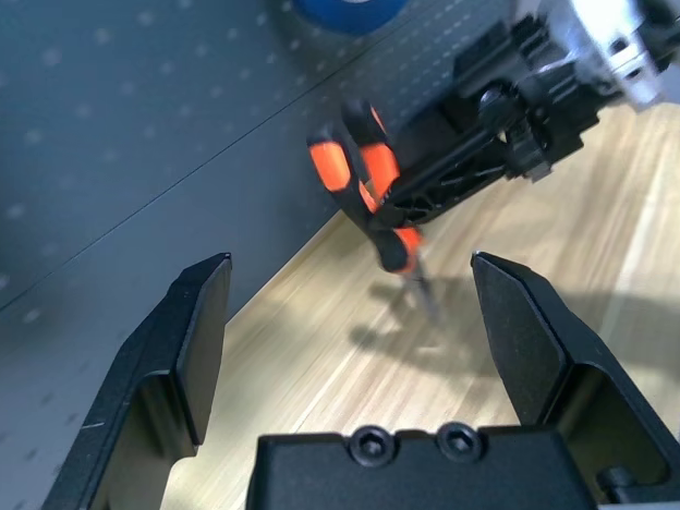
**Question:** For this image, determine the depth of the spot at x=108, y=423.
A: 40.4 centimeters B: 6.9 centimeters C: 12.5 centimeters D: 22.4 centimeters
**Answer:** B

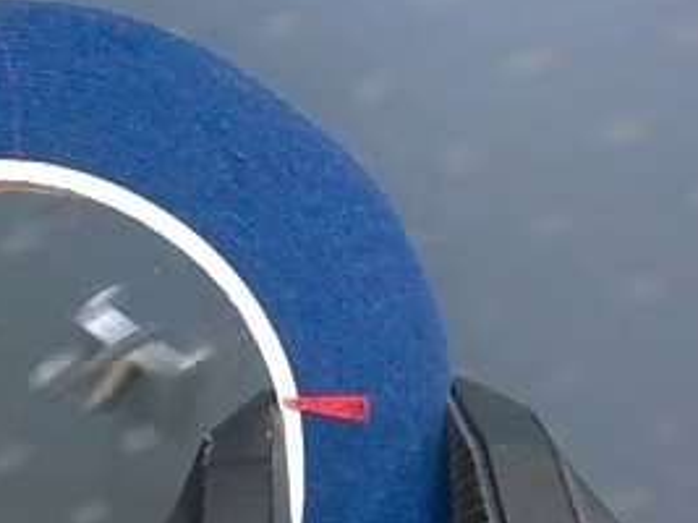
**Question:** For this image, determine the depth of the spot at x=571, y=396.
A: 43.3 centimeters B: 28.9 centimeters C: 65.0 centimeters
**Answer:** B

